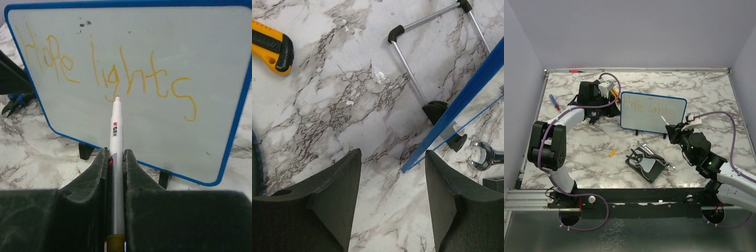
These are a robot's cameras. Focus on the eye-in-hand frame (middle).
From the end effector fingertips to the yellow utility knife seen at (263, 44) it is 0.156 metres.
